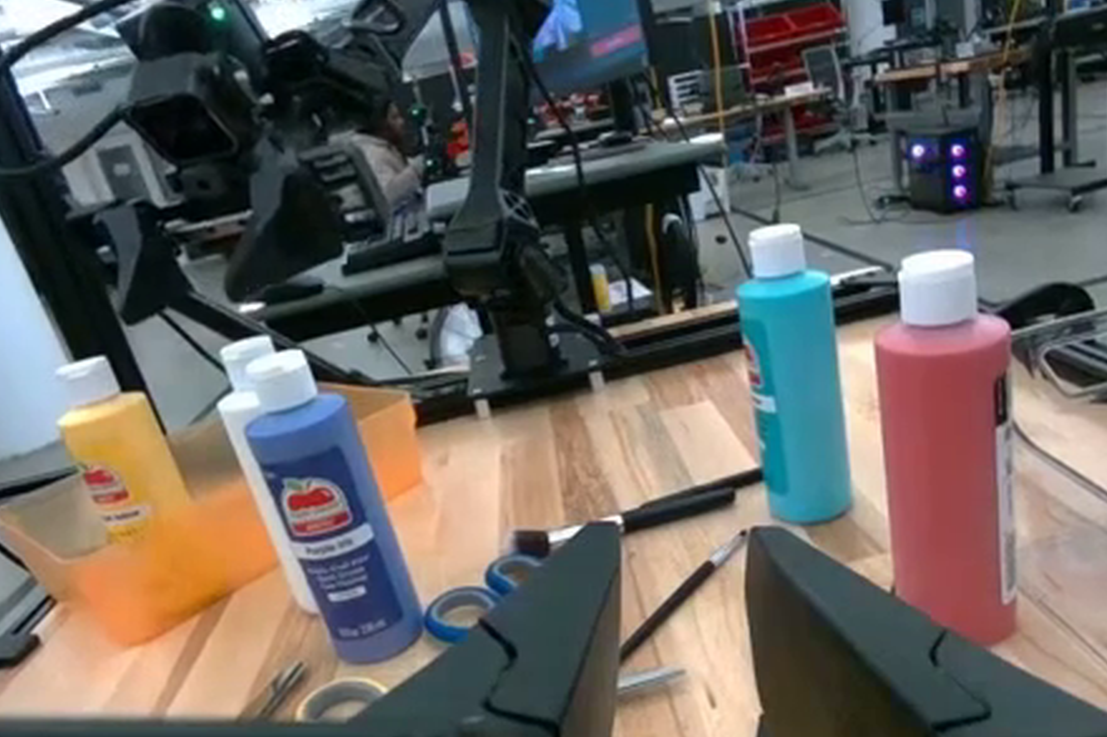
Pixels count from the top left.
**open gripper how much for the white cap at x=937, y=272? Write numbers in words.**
twenty-six millimetres

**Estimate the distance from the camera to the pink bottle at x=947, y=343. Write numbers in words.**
two hundred ninety-eight millimetres

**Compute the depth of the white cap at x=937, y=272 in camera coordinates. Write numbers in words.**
two hundred ninety-eight millimetres

